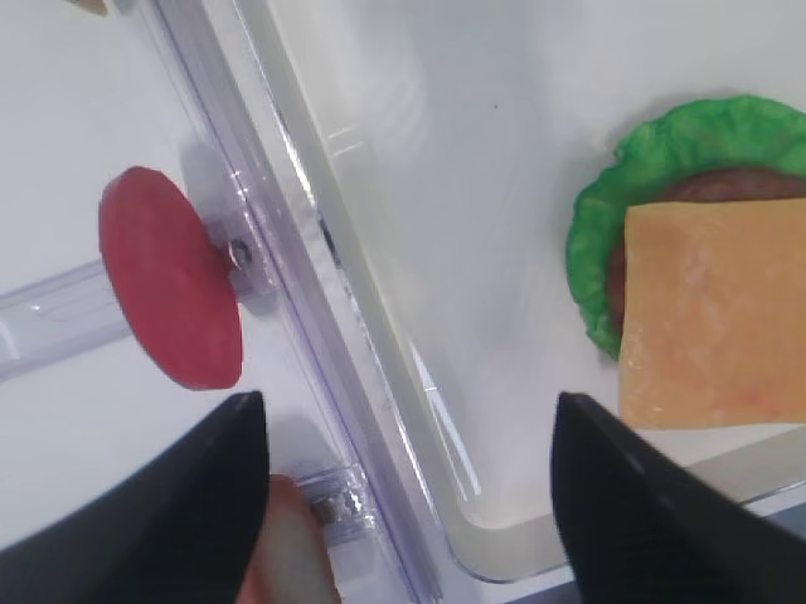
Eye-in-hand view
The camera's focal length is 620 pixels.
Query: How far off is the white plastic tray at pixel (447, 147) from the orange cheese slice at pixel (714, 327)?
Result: about 12.0 centimetres
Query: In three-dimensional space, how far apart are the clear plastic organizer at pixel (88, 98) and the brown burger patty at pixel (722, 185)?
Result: about 23.7 centimetres
